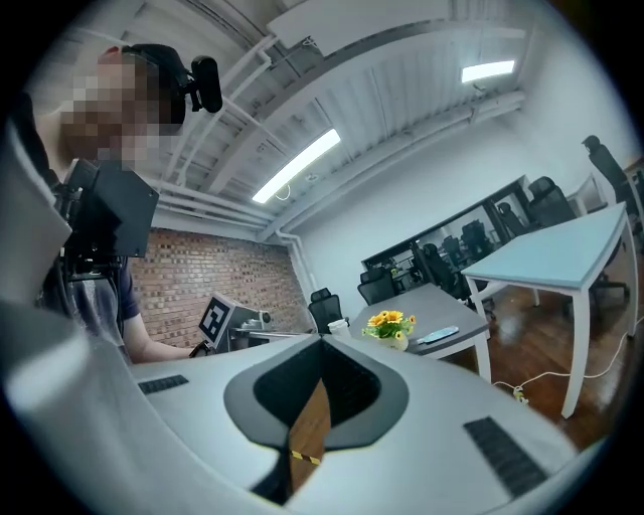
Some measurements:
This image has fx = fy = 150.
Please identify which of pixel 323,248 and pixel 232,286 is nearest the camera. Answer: Pixel 232,286.
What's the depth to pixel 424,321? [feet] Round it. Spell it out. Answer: Two feet.
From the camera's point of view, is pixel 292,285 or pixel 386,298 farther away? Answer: Pixel 292,285.
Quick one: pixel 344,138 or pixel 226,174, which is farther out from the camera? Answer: Pixel 344,138.
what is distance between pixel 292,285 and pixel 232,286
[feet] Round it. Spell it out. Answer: Four feet.
